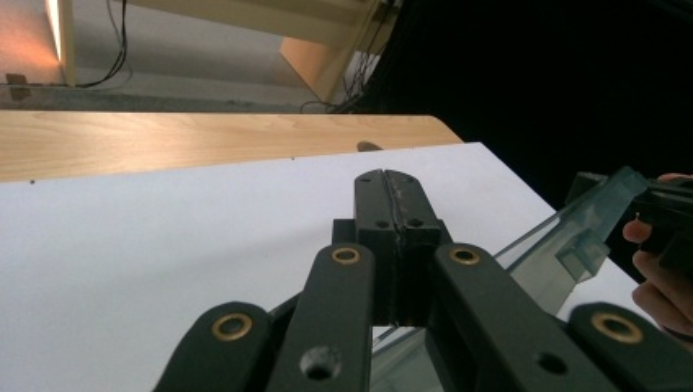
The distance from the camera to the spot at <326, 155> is 39 cm.
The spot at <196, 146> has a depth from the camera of 34 cm.
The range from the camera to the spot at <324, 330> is 5 cm.
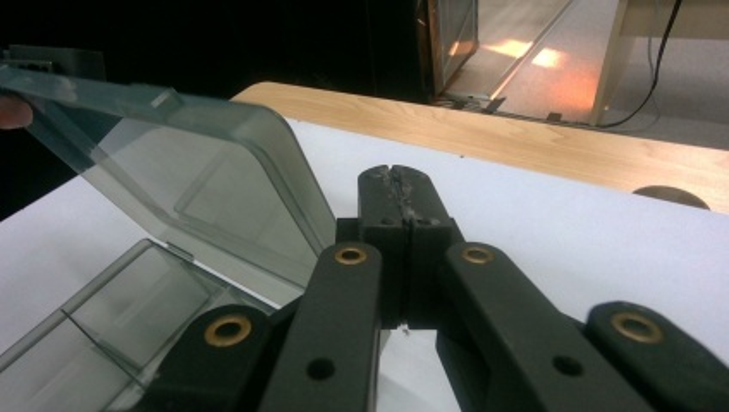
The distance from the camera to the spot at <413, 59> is 143 cm.
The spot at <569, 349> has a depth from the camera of 5 cm.
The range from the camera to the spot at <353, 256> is 8 cm.
